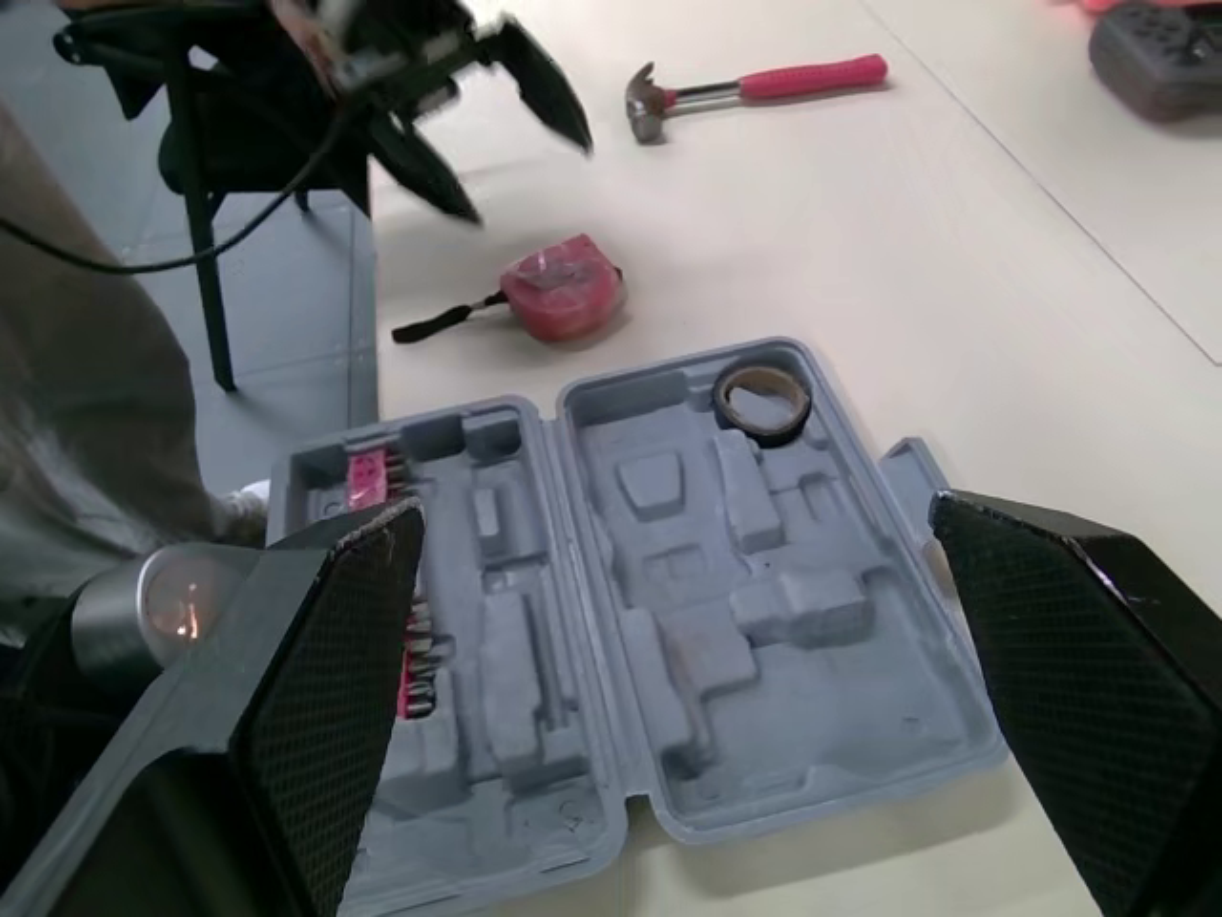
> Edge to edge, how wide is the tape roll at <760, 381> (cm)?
about 4.5cm
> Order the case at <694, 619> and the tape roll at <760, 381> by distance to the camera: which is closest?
the case
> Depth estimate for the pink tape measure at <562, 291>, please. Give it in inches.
about 15.2in
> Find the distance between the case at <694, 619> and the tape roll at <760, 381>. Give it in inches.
about 4.7in
